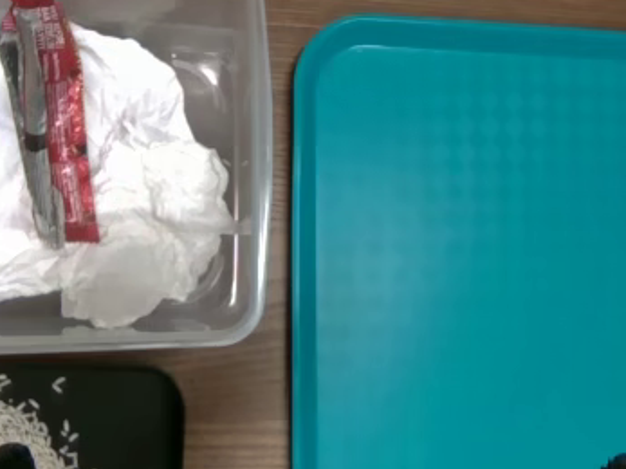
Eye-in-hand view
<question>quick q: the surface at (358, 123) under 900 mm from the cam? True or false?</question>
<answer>true</answer>
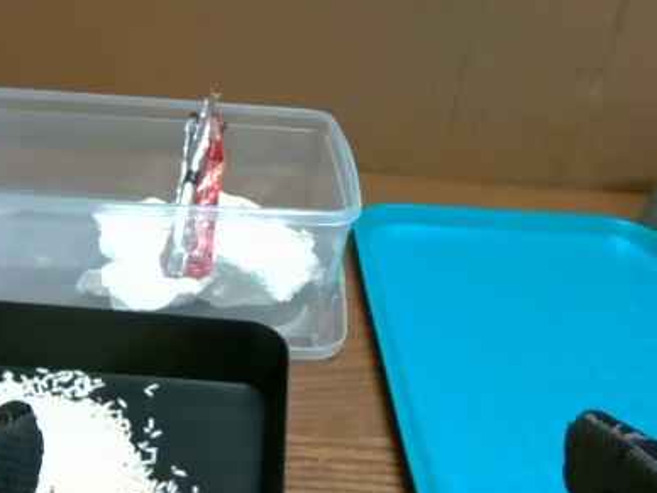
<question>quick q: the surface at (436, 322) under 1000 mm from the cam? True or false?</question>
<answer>true</answer>
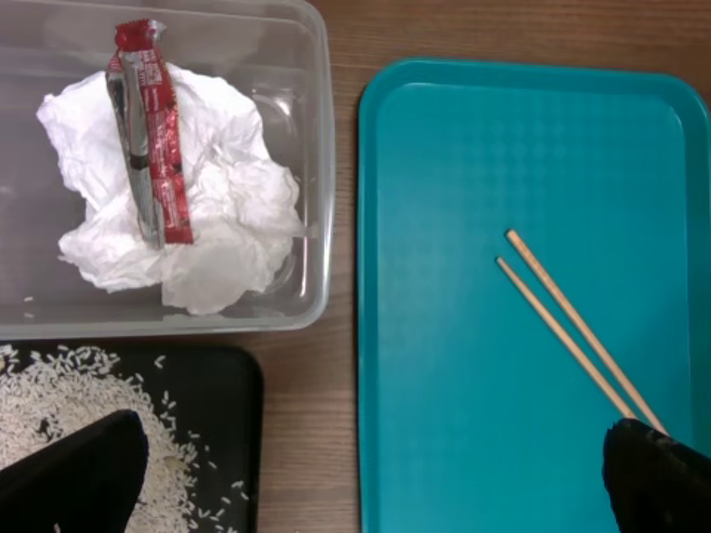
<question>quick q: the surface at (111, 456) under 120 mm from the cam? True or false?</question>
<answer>true</answer>
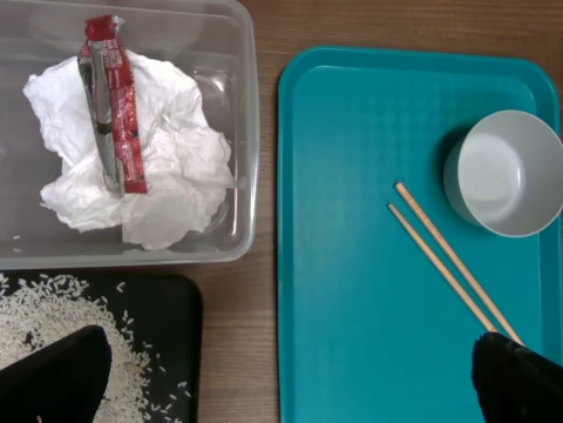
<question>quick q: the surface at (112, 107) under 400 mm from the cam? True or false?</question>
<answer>true</answer>
